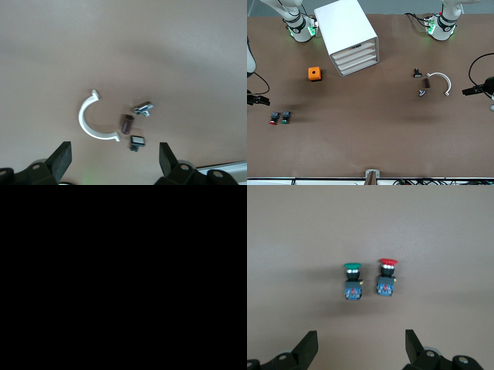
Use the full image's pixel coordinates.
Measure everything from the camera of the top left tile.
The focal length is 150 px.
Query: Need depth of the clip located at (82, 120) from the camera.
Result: Approximately 18.9 inches
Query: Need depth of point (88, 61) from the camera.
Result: Approximately 16.4 inches
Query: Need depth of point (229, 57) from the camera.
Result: Approximately 17.4 inches
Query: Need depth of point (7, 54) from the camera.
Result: Approximately 15.5 inches
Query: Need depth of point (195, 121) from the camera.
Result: Approximately 20.9 inches
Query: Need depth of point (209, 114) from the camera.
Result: Approximately 20.6 inches
